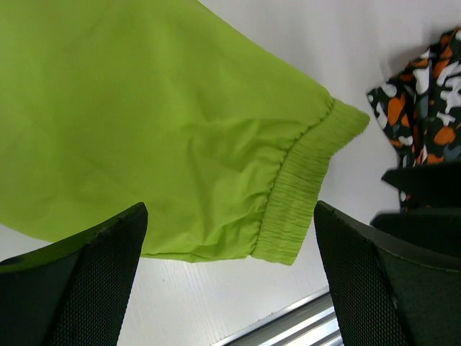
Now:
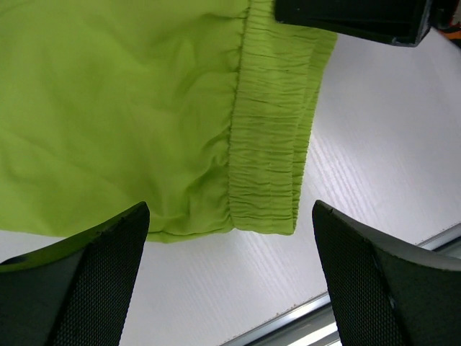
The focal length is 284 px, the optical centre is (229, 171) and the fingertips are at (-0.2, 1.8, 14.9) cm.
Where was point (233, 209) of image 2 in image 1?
[260, 245]
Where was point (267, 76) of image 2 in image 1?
[305, 161]
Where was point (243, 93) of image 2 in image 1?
[286, 167]
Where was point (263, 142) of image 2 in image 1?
[295, 204]
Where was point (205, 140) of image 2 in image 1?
[250, 193]
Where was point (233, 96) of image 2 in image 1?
[279, 167]
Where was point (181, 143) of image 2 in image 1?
[229, 191]
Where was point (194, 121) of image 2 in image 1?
[245, 178]
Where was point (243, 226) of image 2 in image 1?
[258, 256]
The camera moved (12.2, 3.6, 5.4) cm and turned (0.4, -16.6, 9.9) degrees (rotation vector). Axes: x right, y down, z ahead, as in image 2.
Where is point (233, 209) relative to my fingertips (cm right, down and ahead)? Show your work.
Same point in image 1: (260, 245)
Lens distortion: small
With the camera's turn undone = (260, 245) rotated by (-0.4, 16.6, -9.9) degrees = (362, 239)
Parallax in x = 362 - 233 = 129 px
Pixels from centre = 362 - 229 = 133 px
Depth = (focal length * move right - pixels from centre * move ahead) / parallax = (284 * 12.2 - 133 * 5.4) / 129 = (3464.8 - 718.2) / 129 = 2746.6 / 129 = 21.3 cm
Right of the camera = (x - centre x) * depth / focal length = (233 - 229) * 21.3 / 284 = 0.3 cm
Down from the camera = (y - centre y) * depth / focal length = (209 - 171) * 21.3 / 284 = 2.9 cm
From the fingertips = (right, down, depth) - fingertips = (0.3, 2.9, 21.3) - (-0.2, 1.8, 14.9) = (0.5, 1.1, 6.4) cm
If I closed now, would that point be between the fingertips? no
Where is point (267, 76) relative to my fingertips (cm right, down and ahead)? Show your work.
Same point in image 1: (305, 161)
Lens distortion: small
With the camera's turn undone = (305, 161) rotated by (-0.4, 16.6, -9.9) degrees = (400, 139)
Parallax in x = 400 - 267 = 133 px
Pixels from centre = 400 - 229 = 171 px
Depth = (focal length * move right - pixels from centre * move ahead) / parallax = (284 * 12.2 - 171 * 5.4) / 133 = (3464.8 - 923.4) / 133 = 2541.4 / 133 = 19.1 cm
Right of the camera = (x - centre x) * depth / focal length = (267 - 229) * 19.1 / 284 = 2.6 cm
Down from the camera = (y - centre y) * depth / focal length = (76 - 171) * 19.1 / 284 = -6.4 cm
From the fingertips = (right, down, depth) - fingertips = (2.6, -6.4, 19.1) - (-0.2, 1.8, 14.9) = (2.8, -8.2, 4.2) cm
If I closed now, would that point be between the fingertips? no
